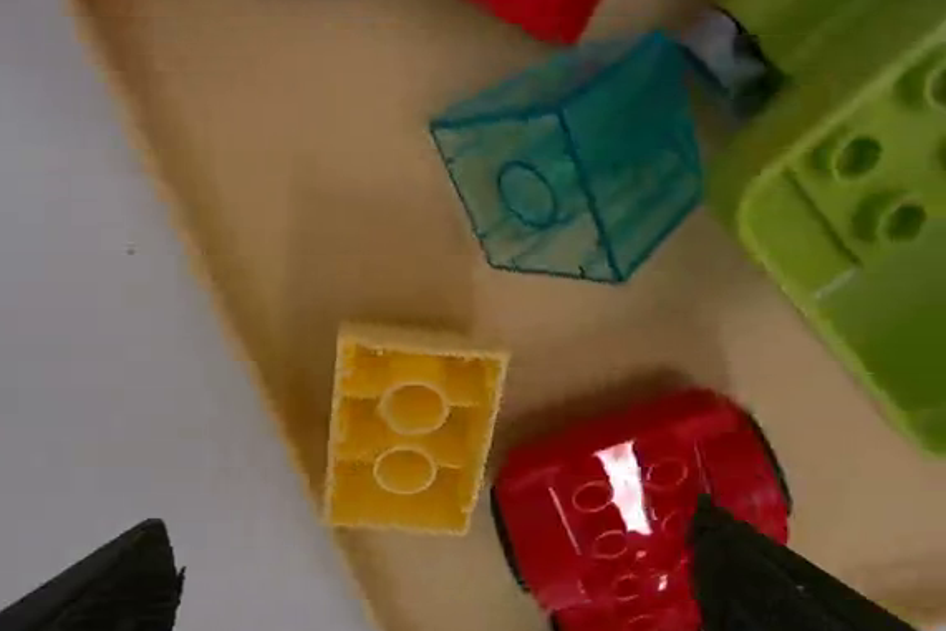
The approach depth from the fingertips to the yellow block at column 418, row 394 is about 4.2 centimeters.
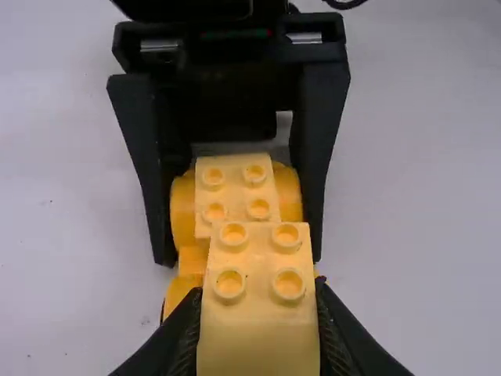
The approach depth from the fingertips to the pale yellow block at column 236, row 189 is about 3.7 centimeters.
